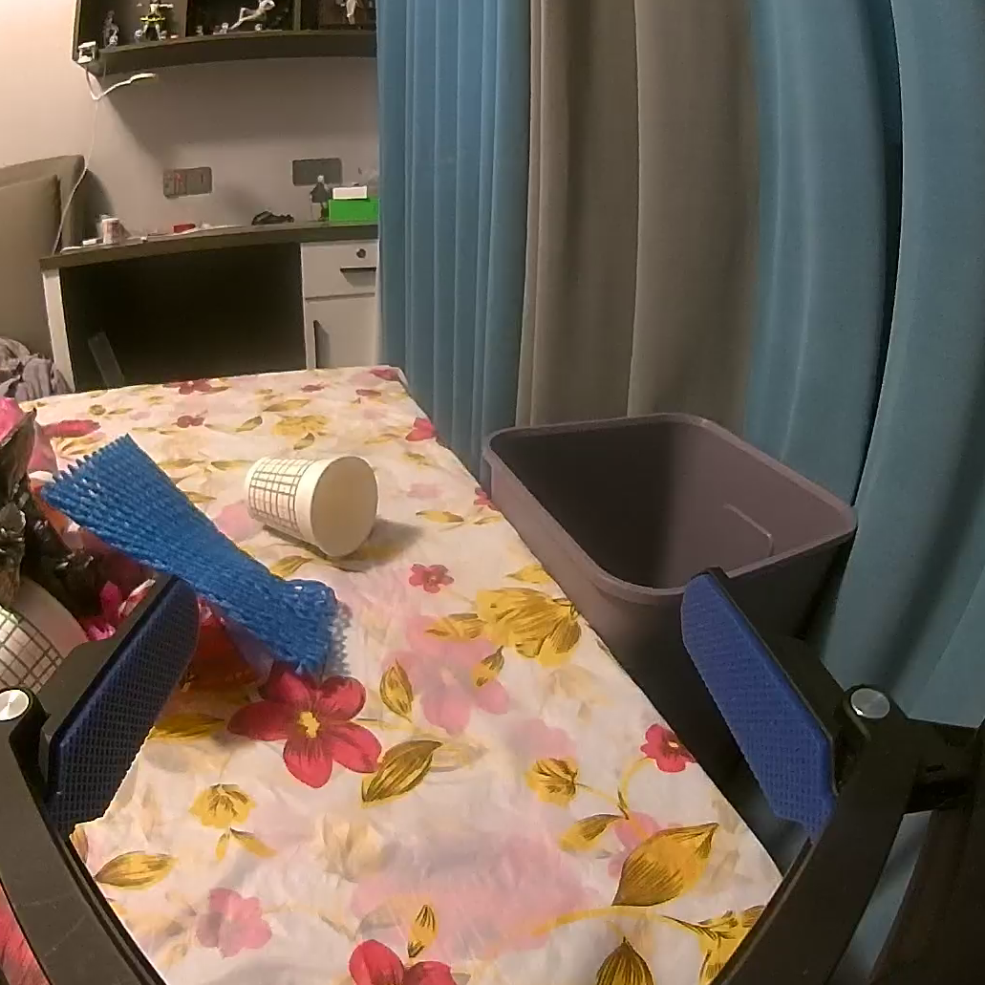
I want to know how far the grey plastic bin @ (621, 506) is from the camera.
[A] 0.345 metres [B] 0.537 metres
B
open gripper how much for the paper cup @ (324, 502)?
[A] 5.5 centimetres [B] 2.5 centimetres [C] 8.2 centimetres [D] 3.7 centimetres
A
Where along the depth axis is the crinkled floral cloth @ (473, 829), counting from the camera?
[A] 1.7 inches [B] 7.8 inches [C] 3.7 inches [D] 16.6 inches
B
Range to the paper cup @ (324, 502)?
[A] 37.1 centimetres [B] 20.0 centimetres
A
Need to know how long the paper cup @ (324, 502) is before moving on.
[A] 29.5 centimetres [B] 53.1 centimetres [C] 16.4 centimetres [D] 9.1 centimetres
D
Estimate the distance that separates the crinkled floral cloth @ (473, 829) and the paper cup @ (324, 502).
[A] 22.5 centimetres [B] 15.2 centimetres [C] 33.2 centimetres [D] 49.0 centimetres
A
